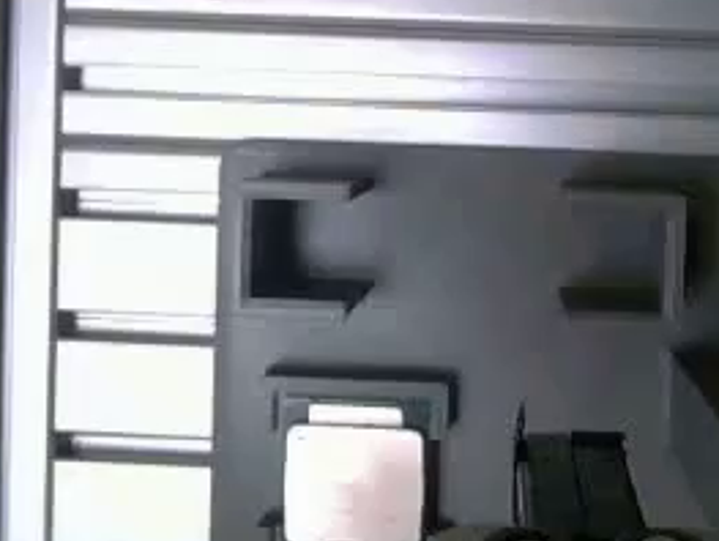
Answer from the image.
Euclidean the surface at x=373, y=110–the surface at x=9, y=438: 16.1 cm
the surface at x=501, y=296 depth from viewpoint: 33.8 cm
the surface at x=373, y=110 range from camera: 34.1 cm
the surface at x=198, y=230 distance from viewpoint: 35.5 cm
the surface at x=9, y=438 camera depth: 37.6 cm
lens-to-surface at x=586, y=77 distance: 33.1 cm
